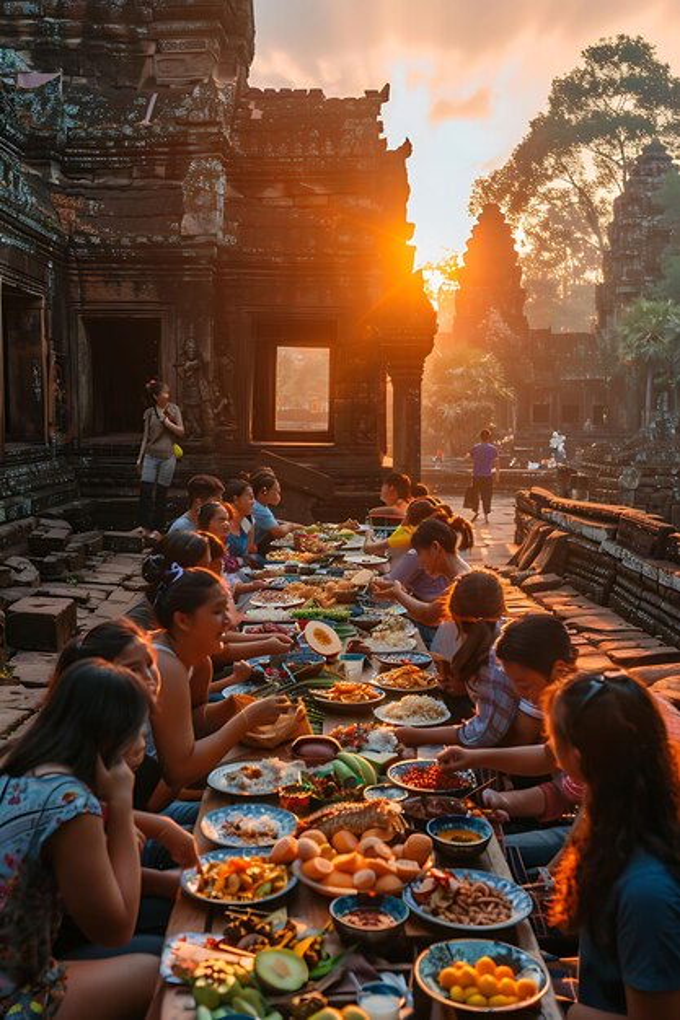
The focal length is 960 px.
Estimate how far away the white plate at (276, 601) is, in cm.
666.8
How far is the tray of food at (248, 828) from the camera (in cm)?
316.1
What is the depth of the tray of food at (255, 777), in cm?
351.8
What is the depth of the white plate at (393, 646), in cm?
540.2
